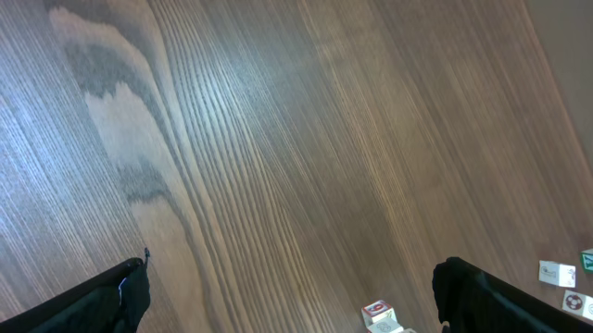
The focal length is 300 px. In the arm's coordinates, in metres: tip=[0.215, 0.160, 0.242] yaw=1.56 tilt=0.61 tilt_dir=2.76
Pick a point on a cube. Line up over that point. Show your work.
Cube: at (377, 311)
Where the gripper would land: (239, 219)
Gap right in the image ≈ 0.163 m
Gap up in the image ≈ -0.106 m
Image right, in the arm's axes = (cos(yaw), sin(yaw)) = (cos(1.56), sin(1.56)) = (0.011, 1.000)
Image up, in the arm's axes = (-sin(yaw), cos(yaw)) = (-1.000, 0.011)
Move = gap right · image right + gap up · image up = 0.163 · (0.011, 1.000) + (-0.106) · (-1.000, 0.011) = (0.108, 0.162) m
New position = tip + move = (0.215, 0.160) + (0.108, 0.162) = (0.323, 0.322) m
Distance to move = √(0.108² + 0.162²) = 0.195 m
Lined up before moving (within 0.02 m)? 0.195 ≥ 0.02, so no
